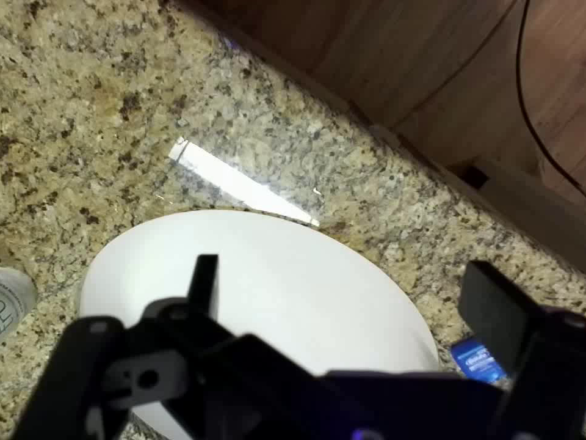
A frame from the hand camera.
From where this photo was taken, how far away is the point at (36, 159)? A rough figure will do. 40 centimeters
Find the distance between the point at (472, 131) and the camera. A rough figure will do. 133 centimeters
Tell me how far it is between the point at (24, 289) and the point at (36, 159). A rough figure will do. 14 centimeters
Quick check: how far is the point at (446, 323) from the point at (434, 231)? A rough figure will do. 10 centimeters
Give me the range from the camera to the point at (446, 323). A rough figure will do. 46 centimeters
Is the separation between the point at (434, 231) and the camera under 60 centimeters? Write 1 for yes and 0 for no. 1
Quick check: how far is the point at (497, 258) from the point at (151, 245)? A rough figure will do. 33 centimeters
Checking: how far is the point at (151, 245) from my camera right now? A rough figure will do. 44 centimeters
